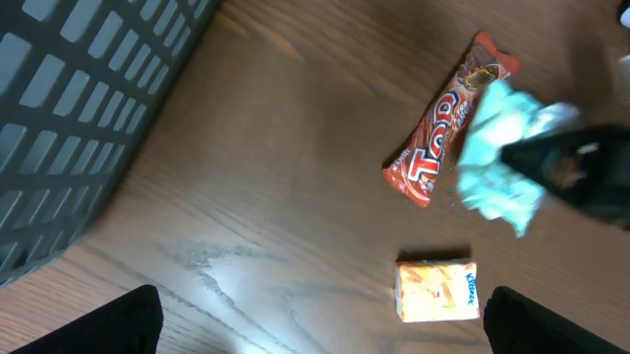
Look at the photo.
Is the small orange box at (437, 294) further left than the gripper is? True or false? false
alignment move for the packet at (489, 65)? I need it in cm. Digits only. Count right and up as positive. [15.9, 3.3]
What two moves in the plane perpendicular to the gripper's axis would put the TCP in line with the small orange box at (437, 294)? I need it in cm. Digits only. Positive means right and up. [10.4, -15.2]
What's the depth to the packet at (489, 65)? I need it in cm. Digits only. 32.3
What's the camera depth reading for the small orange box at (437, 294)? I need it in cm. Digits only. 30.7
